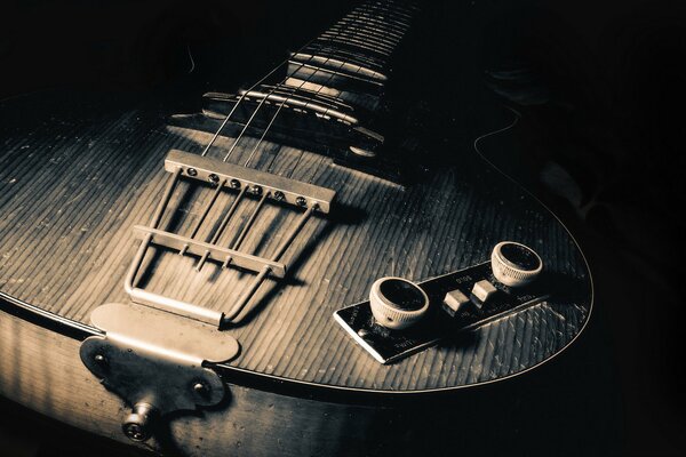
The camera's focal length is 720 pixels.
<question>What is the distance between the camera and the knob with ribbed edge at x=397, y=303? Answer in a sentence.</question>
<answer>The depth at the knob with ribbed edge at x=397, y=303 is 32.0 centimetres.</answer>
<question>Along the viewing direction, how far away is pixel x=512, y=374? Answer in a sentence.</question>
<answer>The depth of pixel x=512, y=374 is 32.2 centimetres.</answer>
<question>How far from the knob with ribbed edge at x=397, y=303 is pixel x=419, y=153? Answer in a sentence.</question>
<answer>The real-world distance between pixel x=419, y=153 and the knob with ribbed edge at x=397, y=303 is approximately 14.0 centimetres.</answer>
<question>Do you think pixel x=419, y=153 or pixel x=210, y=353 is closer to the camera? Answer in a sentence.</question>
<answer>Of pixel x=210, y=353 and pixel x=419, y=153, the one nearer the lens is pixel x=210, y=353.</answer>
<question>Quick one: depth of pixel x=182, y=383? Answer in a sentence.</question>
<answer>Along the camera's viewing axis, pixel x=182, y=383 is 31.3 centimetres out.</answer>
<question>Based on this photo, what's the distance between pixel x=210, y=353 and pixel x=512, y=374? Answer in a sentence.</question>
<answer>The direct distance between pixel x=210, y=353 and pixel x=512, y=374 works out to 13.4 centimetres.</answer>
